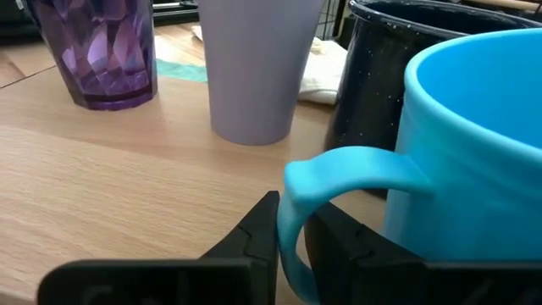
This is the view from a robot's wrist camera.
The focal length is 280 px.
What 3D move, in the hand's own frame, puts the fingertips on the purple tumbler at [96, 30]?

Left: 11.6 centimetres; up: 6.8 centimetres; forward: 8.8 centimetres.

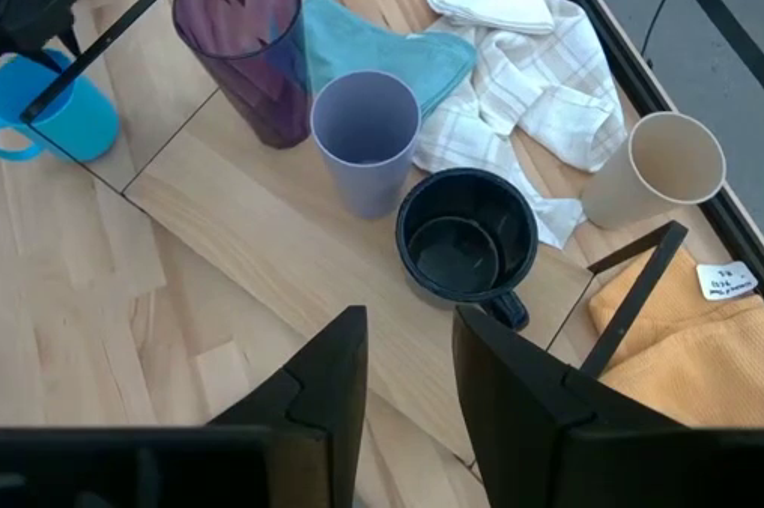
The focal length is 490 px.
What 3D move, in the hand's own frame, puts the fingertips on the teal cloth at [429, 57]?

Right: 4.7 centimetres; up: 5.6 centimetres; forward: 42.5 centimetres.

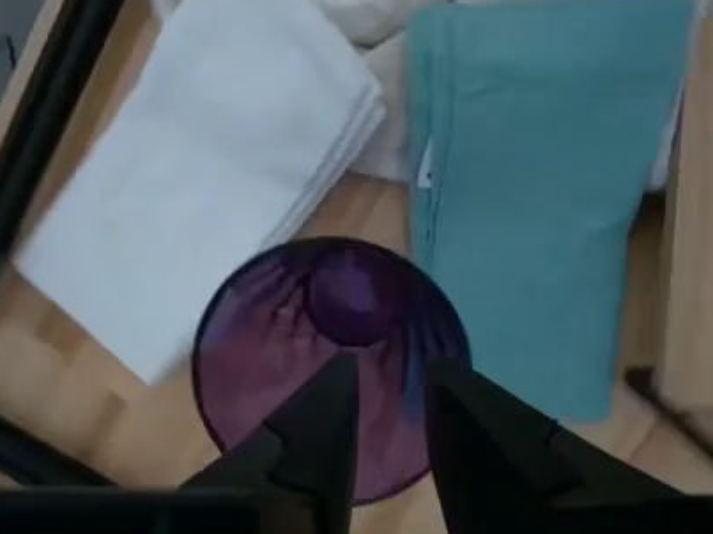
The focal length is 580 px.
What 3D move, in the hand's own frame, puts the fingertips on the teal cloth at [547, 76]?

Right: 8.0 centimetres; up: 5.6 centimetres; forward: 18.1 centimetres.

